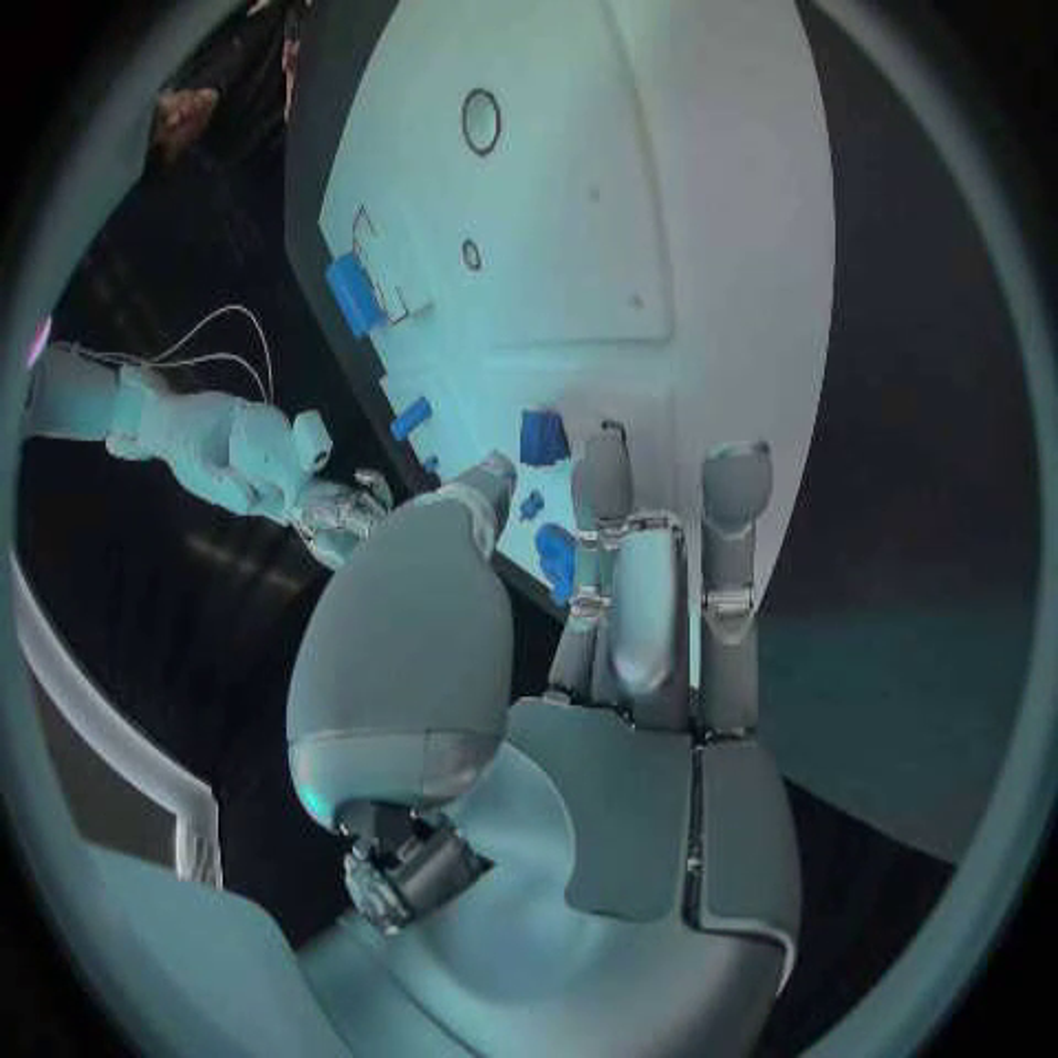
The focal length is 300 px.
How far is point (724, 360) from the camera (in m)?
0.08
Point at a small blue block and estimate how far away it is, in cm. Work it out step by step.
Position in the image: (545, 437)
Edge pixels: (521, 437), (567, 437)
Apparent size = 567 - 521 = 46 px
True size ≈ 2.4 cm
Distance = focal length · true size / apparent size = 300 · 2.4 / 46 = 15.7 cm
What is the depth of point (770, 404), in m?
0.08
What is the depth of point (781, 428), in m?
0.08
